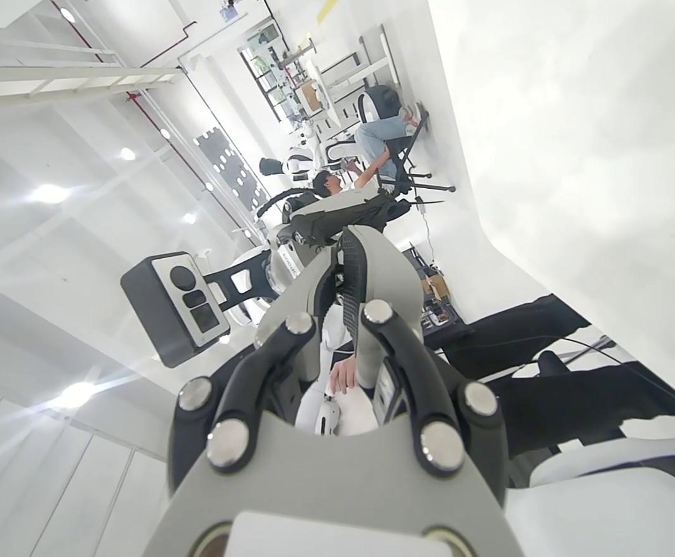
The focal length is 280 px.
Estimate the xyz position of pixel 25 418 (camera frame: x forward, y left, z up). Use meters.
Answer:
(3.214, 3.339, -1.457)

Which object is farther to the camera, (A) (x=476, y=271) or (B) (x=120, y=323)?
(B) (x=120, y=323)

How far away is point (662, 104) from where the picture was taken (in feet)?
0.551

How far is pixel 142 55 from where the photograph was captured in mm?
5062

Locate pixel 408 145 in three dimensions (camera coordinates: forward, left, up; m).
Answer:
(2.223, -0.602, 1.134)

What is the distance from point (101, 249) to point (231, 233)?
2.509 meters

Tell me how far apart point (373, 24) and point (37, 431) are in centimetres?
530.8

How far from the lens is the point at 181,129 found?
5.876 metres

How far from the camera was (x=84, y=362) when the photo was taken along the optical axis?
11.810ft

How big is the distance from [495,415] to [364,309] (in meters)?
0.041

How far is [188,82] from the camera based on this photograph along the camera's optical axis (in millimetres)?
5536

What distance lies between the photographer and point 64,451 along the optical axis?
11.239ft

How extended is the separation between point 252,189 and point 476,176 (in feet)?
21.340

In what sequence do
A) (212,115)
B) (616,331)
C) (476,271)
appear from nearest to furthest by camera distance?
(616,331) < (476,271) < (212,115)

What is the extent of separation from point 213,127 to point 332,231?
7.202 metres

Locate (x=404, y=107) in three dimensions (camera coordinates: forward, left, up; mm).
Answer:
(2350, -609, 1557)

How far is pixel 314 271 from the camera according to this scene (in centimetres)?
10.9

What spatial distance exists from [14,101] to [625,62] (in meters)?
6.487

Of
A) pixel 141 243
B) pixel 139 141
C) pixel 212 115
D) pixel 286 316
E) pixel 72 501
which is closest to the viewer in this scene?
pixel 286 316

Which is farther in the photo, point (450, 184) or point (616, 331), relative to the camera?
point (450, 184)

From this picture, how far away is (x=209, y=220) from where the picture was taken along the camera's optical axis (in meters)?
5.876

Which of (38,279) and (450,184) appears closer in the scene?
(450,184)

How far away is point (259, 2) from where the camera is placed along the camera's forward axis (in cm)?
489.9
